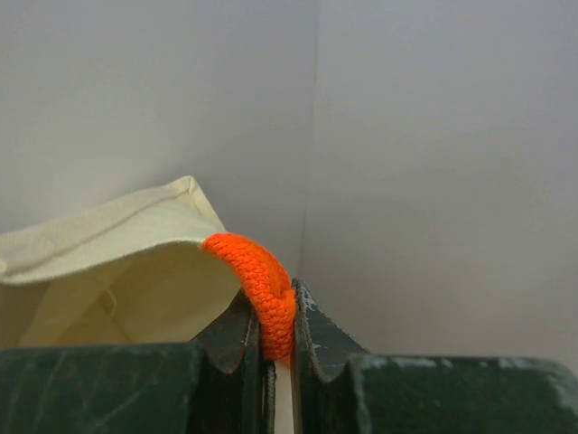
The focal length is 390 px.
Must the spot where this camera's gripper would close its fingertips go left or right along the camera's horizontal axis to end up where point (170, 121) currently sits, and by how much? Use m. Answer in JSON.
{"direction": "left", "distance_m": 0.096}

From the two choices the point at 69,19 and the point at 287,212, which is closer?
the point at 69,19

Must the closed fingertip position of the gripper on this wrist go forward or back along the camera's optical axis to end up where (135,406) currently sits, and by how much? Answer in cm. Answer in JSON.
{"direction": "back", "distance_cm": 11.7}

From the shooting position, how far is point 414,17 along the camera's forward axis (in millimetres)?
292

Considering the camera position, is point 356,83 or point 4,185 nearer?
point 4,185

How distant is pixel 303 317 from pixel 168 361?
2.78 inches

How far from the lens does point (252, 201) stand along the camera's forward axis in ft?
1.425

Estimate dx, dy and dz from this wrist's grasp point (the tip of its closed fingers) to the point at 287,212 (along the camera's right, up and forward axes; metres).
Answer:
(0.002, 0.034, 0.326)

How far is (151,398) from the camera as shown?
31mm

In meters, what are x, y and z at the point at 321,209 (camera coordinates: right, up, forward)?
(0.038, 0.009, 0.452)

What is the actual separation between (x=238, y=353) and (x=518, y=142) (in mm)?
255

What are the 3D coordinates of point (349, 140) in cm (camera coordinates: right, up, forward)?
(5.7, 7.3, 37.5)

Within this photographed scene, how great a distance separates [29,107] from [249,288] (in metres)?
0.252

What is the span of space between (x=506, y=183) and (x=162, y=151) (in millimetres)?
274

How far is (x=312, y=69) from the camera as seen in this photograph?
0.368m

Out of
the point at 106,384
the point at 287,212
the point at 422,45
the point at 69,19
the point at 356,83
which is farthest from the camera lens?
the point at 287,212

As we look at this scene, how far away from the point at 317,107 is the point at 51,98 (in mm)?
229

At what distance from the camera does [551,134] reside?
24.4 centimetres

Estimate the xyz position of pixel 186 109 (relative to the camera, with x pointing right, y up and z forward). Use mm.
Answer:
(-87, 90, 330)

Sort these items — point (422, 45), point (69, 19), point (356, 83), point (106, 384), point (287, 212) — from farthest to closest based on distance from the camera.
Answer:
point (287, 212) > point (356, 83) > point (422, 45) > point (69, 19) > point (106, 384)

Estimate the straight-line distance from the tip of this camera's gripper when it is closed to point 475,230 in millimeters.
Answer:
217

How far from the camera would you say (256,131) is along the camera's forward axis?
1.247 ft

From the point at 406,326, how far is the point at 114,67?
0.351 m

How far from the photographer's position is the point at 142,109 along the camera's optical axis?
1.022 feet

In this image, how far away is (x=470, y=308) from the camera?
0.334 meters

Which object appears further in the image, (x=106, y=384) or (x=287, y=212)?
(x=287, y=212)

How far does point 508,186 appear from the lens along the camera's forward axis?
10.77 inches
